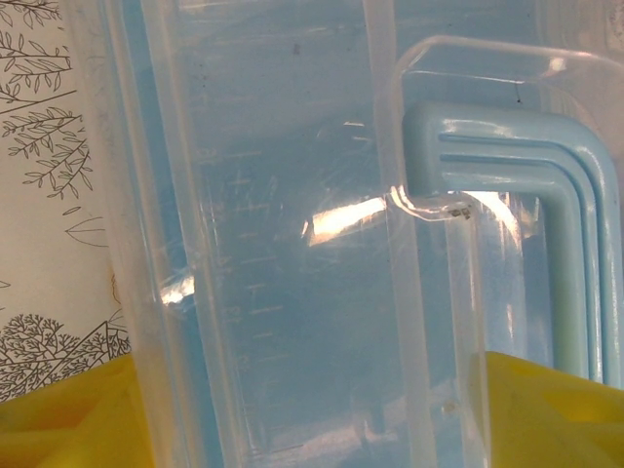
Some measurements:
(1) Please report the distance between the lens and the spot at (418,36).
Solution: 22.5 centimetres.
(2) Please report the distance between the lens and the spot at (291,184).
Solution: 21.1 centimetres.
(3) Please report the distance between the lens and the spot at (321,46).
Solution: 20.8 centimetres.
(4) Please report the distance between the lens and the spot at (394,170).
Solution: 22.4 centimetres.
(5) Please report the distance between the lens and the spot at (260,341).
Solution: 21.1 centimetres.
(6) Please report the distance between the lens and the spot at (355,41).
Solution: 21.2 centimetres.
